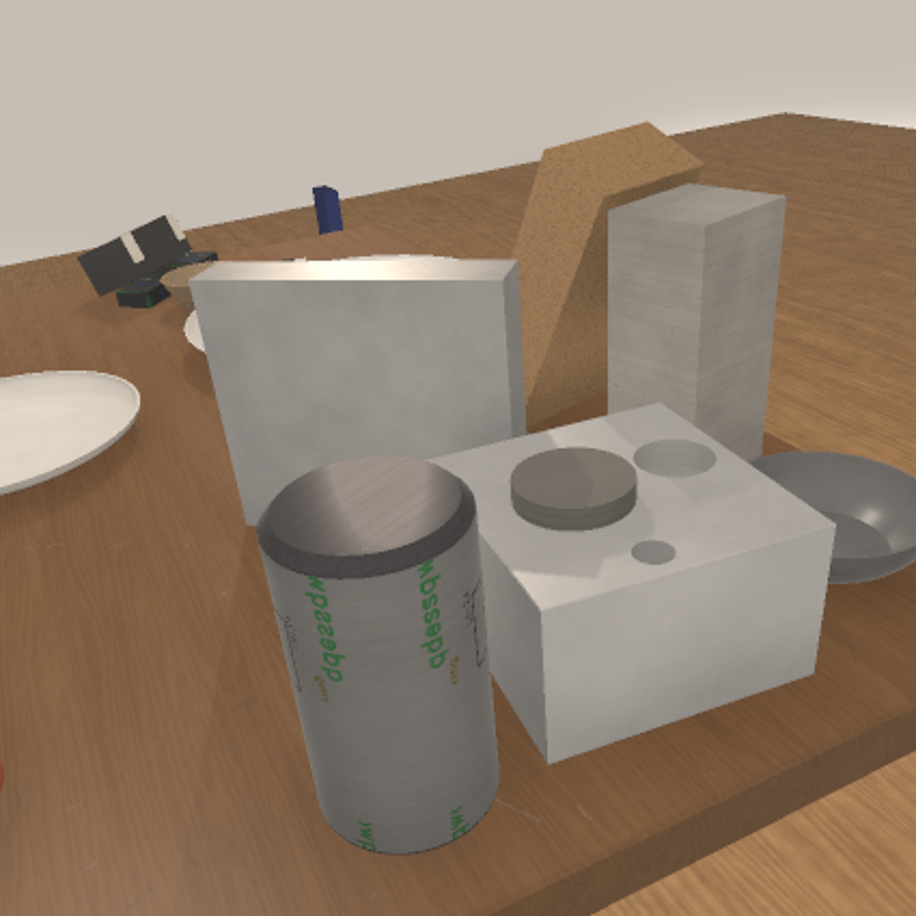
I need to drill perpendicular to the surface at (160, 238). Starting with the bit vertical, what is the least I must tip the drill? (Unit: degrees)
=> 71
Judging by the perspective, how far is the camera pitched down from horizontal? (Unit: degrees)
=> 28
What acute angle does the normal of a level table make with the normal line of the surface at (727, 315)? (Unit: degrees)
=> 90
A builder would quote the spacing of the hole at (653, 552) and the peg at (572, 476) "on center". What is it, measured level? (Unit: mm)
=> 48
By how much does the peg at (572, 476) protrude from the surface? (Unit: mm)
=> 10
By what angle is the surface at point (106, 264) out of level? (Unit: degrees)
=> 90
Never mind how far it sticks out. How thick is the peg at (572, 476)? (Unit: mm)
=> 49
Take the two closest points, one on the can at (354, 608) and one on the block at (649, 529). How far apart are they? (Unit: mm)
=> 17
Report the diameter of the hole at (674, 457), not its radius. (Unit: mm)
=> 34
